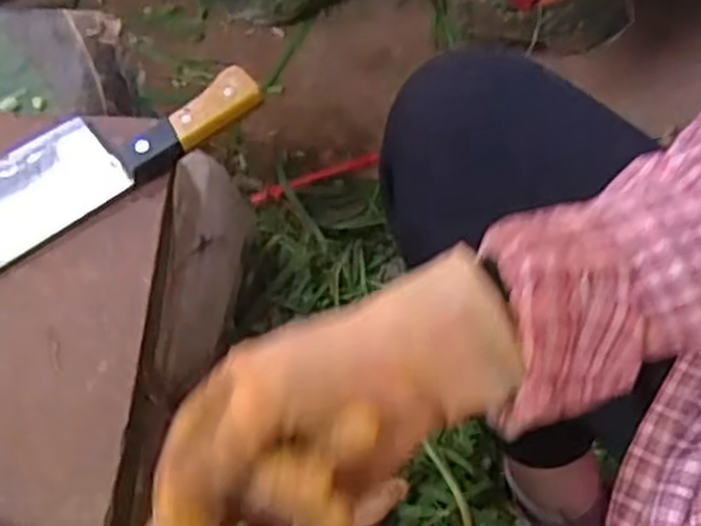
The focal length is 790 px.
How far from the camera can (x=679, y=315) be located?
13.40 inches

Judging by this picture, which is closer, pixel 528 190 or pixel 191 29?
pixel 528 190

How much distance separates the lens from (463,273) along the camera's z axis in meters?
0.346

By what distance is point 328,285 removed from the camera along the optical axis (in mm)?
832

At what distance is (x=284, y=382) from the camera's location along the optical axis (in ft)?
1.072

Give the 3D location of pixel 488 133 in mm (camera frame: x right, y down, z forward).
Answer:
(91, -83, 518)

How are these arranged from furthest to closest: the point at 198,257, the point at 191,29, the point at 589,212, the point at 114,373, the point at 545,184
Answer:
the point at 191,29 > the point at 198,257 > the point at 545,184 > the point at 114,373 > the point at 589,212

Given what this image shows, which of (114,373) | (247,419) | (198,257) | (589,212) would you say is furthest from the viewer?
(198,257)

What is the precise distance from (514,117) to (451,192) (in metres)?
0.064

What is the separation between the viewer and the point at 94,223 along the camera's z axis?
508 millimetres

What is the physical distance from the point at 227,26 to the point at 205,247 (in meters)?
0.430

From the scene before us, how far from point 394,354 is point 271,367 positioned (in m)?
0.051

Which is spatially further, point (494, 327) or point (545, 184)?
point (545, 184)

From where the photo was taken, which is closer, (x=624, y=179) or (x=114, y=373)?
(x=624, y=179)

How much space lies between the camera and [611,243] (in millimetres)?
345

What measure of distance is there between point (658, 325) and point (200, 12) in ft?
2.888

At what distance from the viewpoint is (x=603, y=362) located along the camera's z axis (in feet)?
1.131

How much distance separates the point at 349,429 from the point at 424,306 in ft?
0.207

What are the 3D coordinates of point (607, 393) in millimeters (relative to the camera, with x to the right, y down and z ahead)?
(121, 61, 355)

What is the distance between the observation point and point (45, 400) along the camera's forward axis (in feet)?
1.502

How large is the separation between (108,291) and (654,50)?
2.540 feet

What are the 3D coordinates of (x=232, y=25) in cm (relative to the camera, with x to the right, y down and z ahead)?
(-14.0, -29.0, 104.8)

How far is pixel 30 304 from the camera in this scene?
49.0 cm
